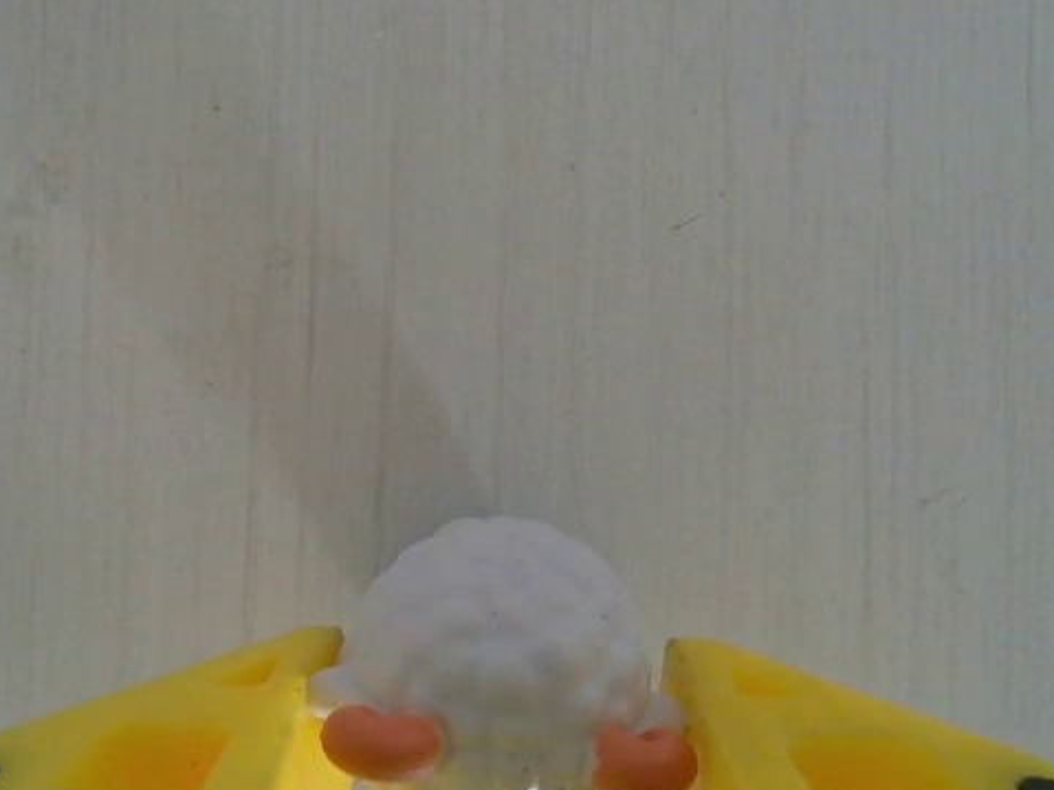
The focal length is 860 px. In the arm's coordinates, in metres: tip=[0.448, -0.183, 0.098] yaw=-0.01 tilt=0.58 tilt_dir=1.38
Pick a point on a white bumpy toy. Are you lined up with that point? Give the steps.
White bumpy toy: pixel (498, 608)
Where the gripper would land: (509, 682)
Gap right in the picture ≈ -0.002 m
Gap up in the picture ≈ 0.011 m
Picture right, in the arm's axes = (cos(yaw), sin(yaw)) = (cos(-0.01), sin(-0.01)) = (1.000, -0.010)
Picture up, in the arm's axes = (-sin(yaw), cos(yaw)) = (0.010, 1.000)
Move = gap right · picture right + gap up · picture up = -0.002 · (1.000, -0.010) + 0.011 · (0.010, 1.000) = (-0.002, 0.011) m
New position = tip + move = (0.448, -0.183) + (-0.002, 0.011) = (0.446, -0.172) m
Distance to move = √((-0.002)² + 0.011²) = 0.011 m
Lined up (within 0.02 m)? 0.011 < 0.02, so yes
